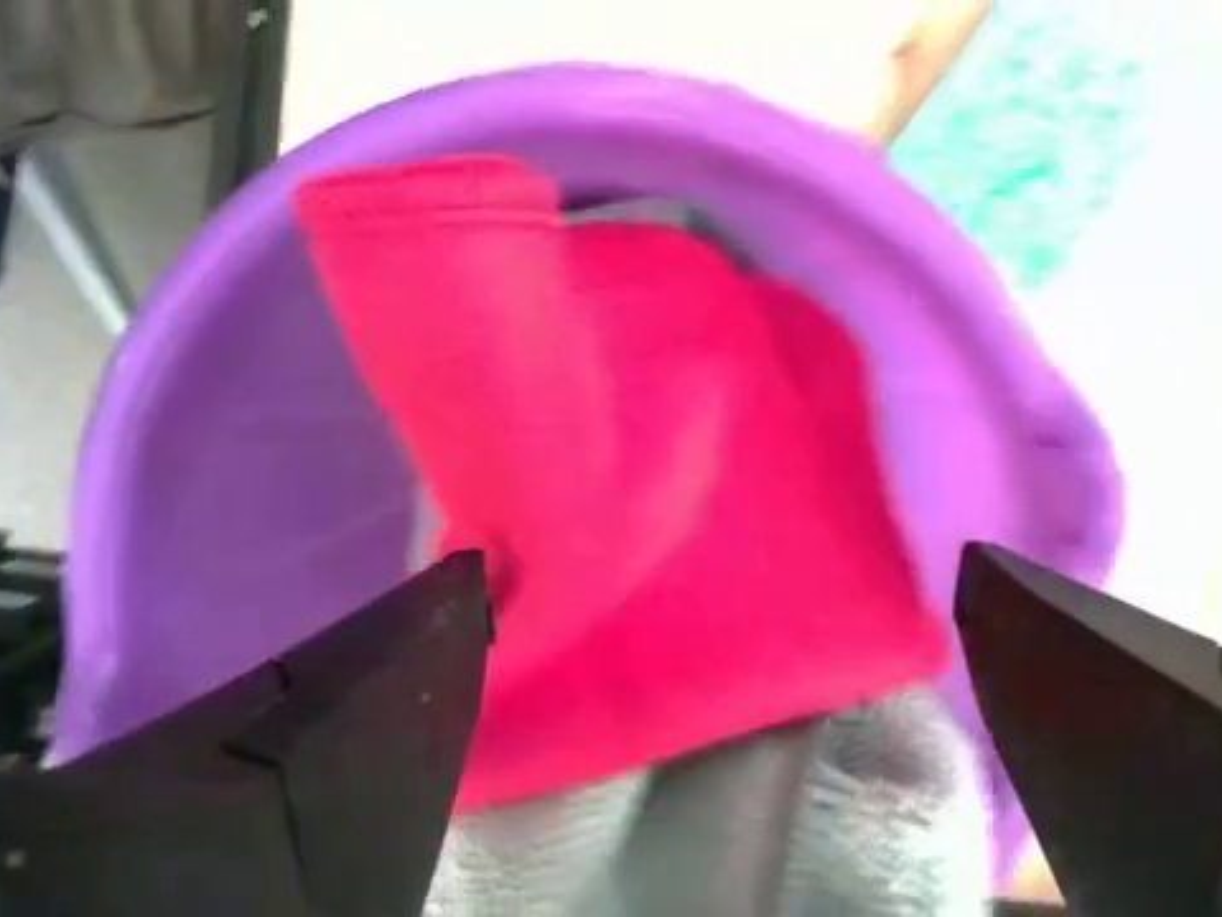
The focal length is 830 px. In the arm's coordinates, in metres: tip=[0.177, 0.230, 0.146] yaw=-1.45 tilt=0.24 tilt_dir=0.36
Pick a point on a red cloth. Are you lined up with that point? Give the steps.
Red cloth: at (645, 485)
Going straight down, the gripper lands at: (736, 545)
Gap right in the picture ≈ -0.015 m
Gap up in the picture ≈ 0.011 m
Picture right, in the arm's axes = (cos(yaw), sin(yaw)) = (cos(-1.45), sin(-1.45)) = (0.121, -0.993)
Picture up, in the arm's axes = (-sin(yaw), cos(yaw)) = (0.993, 0.121)
Move = gap right × picture right + gap up × picture up = -0.015 × (0.121, -0.993) + 0.011 × (0.993, 0.121) = (0.009, 0.016) m
New position = tip + move = (0.177, 0.230) + (0.009, 0.016) = (0.186, 0.246) m
Length of the move = √(0.009² + 0.016²) = 0.018 m
Lined up (within 0.02 m)? 0.018 < 0.02, so yes
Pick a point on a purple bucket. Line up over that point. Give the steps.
Purple bucket: at (210, 459)
Going straight down, the gripper lands at: (736, 545)
Gap right in the picture ≈ -0.094 m
Gap up in the picture ≈ 0.012 m
Picture right, in the arm's axes = (cos(yaw), sin(yaw)) = (cos(-1.45), sin(-1.45)) = (0.121, -0.993)
Picture up, in the arm's axes = (-sin(yaw), cos(yaw)) = (0.993, 0.121)
Move = gap right × picture right + gap up × picture up = -0.094 × (0.121, -0.993) + 0.012 × (0.993, 0.121) = (0.001, 0.095) m
New position = tip + move = (0.177, 0.230) + (0.001, 0.095) = (0.178, 0.325) m
Length of the move = √(0.001² + 0.095²) = 0.095 m
Already lined up (within 0.02 m)? 0.095 ≥ 0.02, so no
